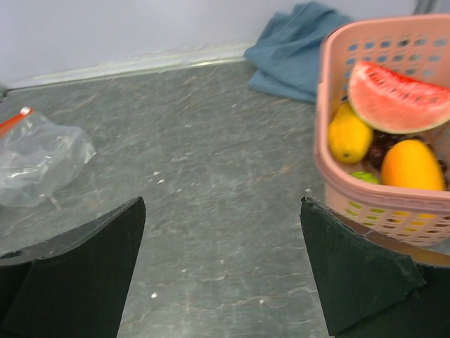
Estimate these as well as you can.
To get the watermelon wedge farther from the gripper, should someone slide it right or left in the camera image?
Answer:
right
If the pink basket @ (411, 45) were nudged away from the picture's centre line, which way would it travel, right or left?
Answer:
right
Would nudging the camera leftward bring the watermelon wedge closer to the middle of the view?
Answer:
no
Scrolling through this picture from its lower end, which of the watermelon wedge or the yellow oblong fruit @ (410, 165) do you come across first?
Answer:
the yellow oblong fruit
